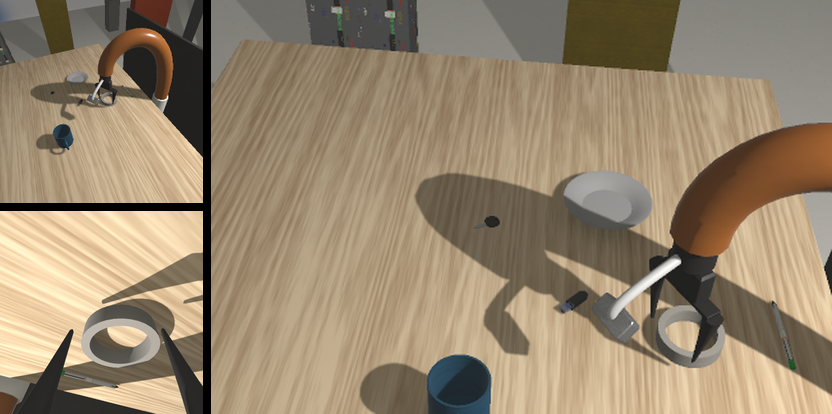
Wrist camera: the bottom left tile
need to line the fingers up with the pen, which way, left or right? left
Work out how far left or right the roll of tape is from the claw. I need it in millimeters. right: 3 millimeters
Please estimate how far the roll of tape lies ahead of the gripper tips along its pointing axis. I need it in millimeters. 9 millimeters
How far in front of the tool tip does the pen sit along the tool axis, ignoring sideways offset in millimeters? 27 millimeters
